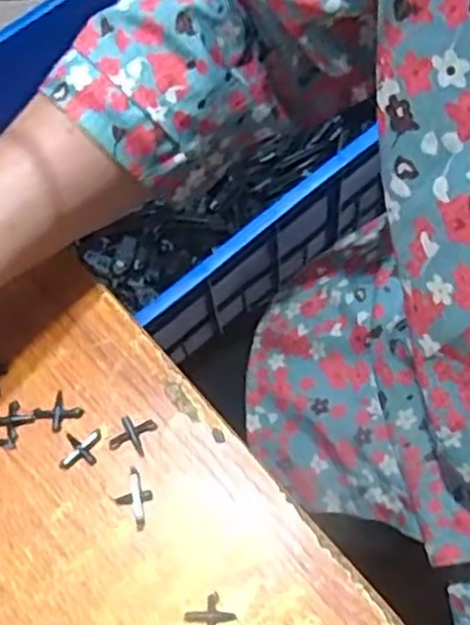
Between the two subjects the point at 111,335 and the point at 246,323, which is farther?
the point at 246,323

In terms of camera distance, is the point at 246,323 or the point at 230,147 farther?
the point at 246,323

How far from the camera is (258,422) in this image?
1.558 ft

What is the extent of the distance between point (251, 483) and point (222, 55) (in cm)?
20.1

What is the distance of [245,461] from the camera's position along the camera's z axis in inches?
13.60

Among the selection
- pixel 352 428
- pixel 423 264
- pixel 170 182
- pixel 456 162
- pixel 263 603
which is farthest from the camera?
pixel 352 428

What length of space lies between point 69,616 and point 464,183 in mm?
249

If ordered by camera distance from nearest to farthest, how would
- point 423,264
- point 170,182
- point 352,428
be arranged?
1. point 423,264
2. point 170,182
3. point 352,428

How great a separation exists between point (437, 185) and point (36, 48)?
2.695 ft

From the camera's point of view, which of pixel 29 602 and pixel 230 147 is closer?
pixel 29 602

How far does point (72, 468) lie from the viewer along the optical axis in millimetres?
350

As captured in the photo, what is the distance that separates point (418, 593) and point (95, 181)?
0.620 m

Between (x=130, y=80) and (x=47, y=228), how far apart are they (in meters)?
0.076

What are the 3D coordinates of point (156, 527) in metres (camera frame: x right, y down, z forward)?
(-0.037, 0.101, 0.335)

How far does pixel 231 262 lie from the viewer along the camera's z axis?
757mm

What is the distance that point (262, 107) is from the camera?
1.204 feet

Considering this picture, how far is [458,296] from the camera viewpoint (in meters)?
0.277

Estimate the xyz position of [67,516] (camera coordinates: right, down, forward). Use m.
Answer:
(-0.079, 0.097, 0.342)

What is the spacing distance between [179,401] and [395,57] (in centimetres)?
18.7

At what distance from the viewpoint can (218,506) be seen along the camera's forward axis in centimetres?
33.7

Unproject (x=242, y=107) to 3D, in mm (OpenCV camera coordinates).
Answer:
(4, -97, 362)

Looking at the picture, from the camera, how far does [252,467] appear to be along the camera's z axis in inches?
13.56

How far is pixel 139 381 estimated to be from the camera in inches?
14.50
